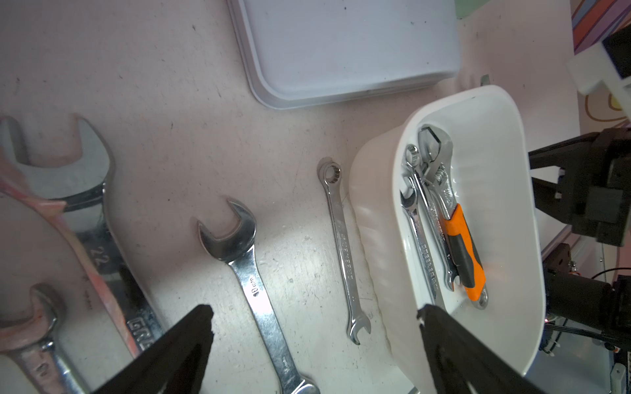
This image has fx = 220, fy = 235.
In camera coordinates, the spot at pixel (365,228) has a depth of 0.174 metres.
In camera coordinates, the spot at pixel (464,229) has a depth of 0.233 metres.
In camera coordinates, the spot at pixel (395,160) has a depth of 0.127 metres.
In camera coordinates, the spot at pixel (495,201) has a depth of 0.232 metres.
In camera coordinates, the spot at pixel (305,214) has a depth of 0.171 metres.
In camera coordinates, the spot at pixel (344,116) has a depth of 0.184 metres.
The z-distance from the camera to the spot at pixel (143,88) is 0.125 metres.
